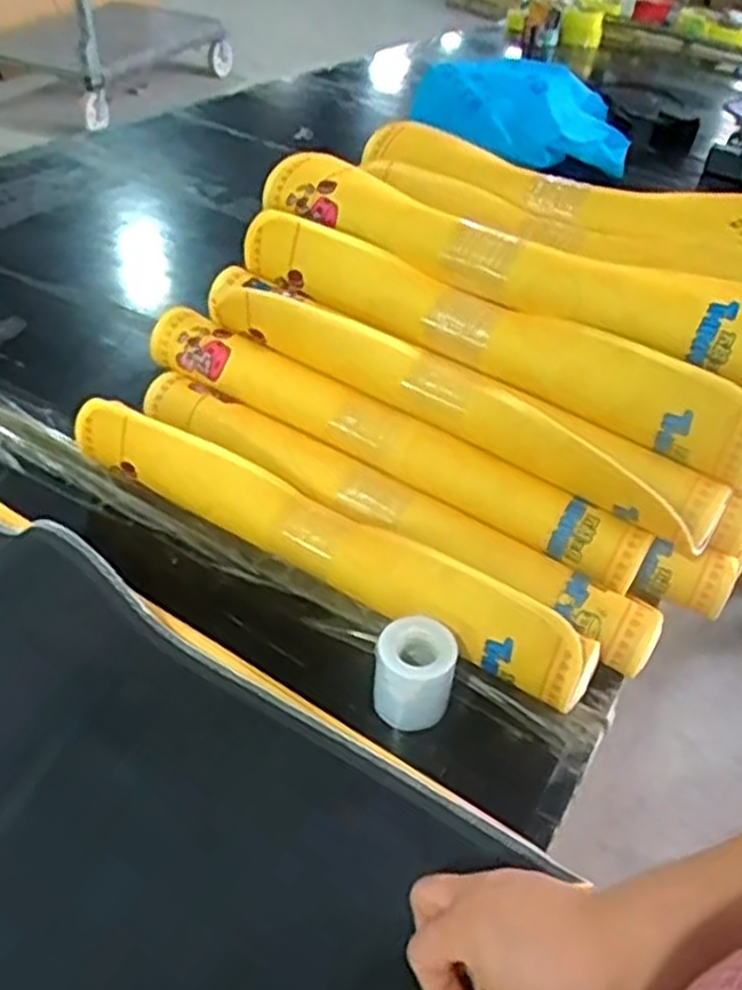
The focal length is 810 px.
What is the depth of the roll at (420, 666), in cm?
61.4
